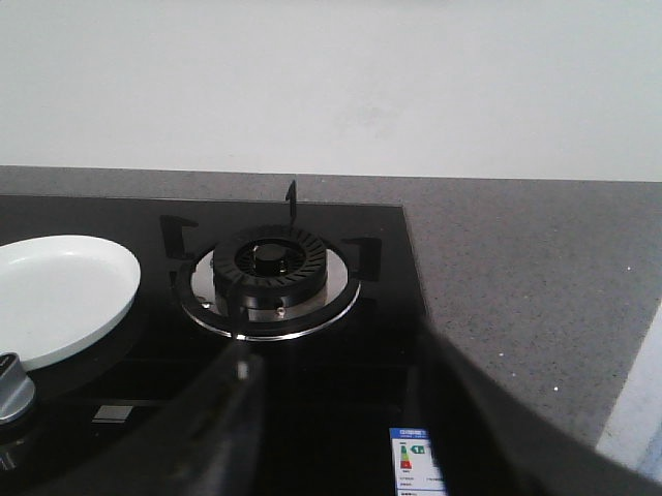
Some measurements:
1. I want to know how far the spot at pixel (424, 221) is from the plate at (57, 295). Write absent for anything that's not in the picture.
41.0 centimeters
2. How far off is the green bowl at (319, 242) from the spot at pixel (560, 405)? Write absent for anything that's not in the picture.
absent
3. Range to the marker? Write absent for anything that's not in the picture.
absent
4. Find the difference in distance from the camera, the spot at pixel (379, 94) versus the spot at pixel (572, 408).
29.5 centimeters
